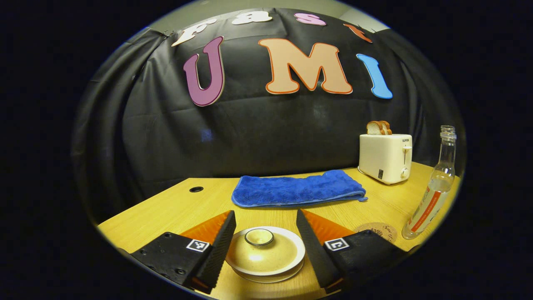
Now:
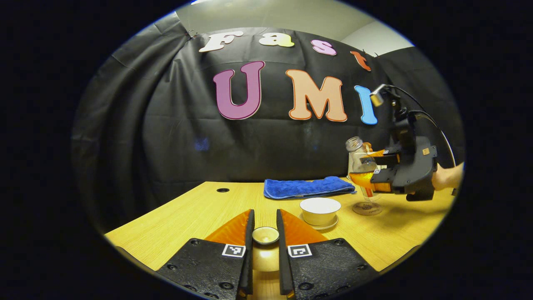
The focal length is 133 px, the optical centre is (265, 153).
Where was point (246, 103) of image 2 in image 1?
[212, 83]
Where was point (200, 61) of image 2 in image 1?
[173, 55]
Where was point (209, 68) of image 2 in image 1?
[180, 58]
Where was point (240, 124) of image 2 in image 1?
[212, 110]
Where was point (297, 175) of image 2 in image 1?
[290, 168]
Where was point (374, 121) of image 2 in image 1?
[389, 94]
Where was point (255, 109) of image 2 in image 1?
[221, 88]
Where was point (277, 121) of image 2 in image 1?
[254, 99]
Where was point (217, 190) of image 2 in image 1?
[190, 189]
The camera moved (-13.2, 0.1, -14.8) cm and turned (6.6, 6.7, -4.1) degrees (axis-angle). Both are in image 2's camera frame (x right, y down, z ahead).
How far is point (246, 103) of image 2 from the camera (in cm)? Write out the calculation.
In image 1: (212, 83)
Lens distortion: too large to triangulate
Estimated depth ≈ 54.3 cm
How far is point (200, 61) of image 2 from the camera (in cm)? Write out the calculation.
In image 1: (173, 55)
Lens distortion: too large to triangulate
Estimated depth ≈ 56.5 cm
